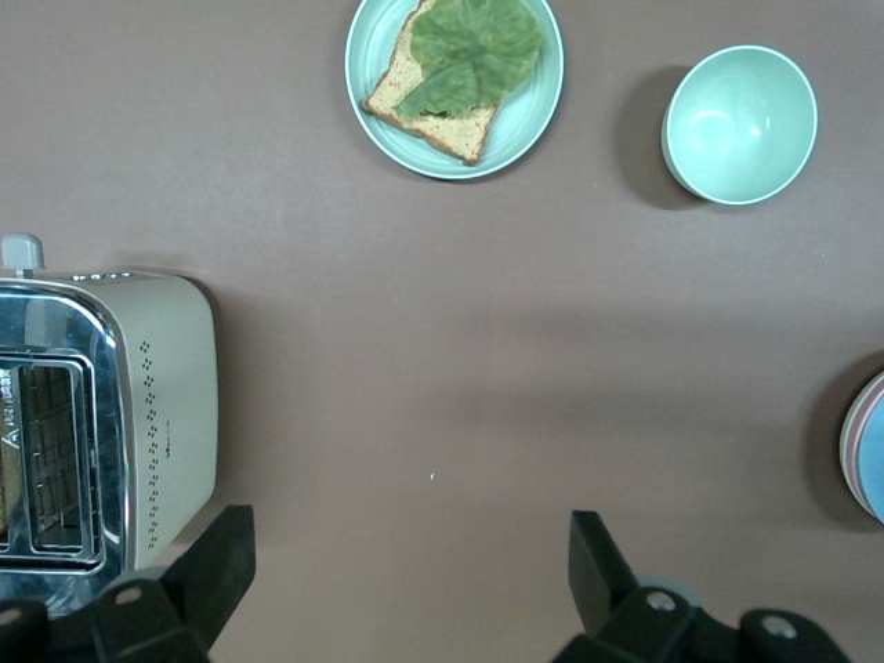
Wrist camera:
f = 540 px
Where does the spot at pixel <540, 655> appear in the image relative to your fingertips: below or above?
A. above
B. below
B.
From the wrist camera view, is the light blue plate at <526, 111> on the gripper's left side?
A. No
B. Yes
A.
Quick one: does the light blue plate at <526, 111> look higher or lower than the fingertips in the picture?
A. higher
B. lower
A.
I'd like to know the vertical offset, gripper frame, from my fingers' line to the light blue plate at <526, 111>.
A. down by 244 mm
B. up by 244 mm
B.
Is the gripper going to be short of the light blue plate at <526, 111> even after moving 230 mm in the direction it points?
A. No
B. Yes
B.
